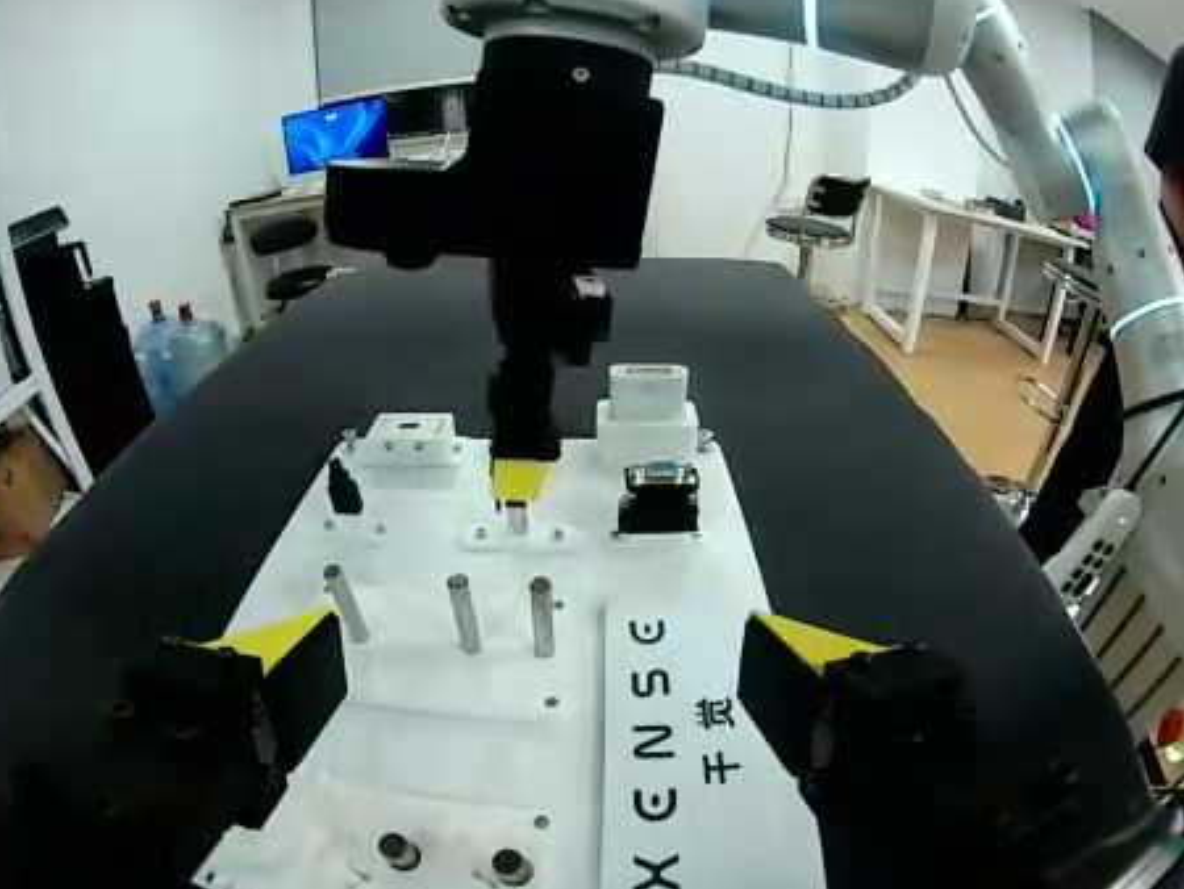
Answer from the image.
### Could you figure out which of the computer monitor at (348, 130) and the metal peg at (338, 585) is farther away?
The computer monitor

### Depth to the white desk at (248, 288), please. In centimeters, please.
About 256.5 cm

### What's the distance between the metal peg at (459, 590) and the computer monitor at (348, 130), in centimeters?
About 308.4 cm

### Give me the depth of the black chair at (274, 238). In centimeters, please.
About 197.4 cm

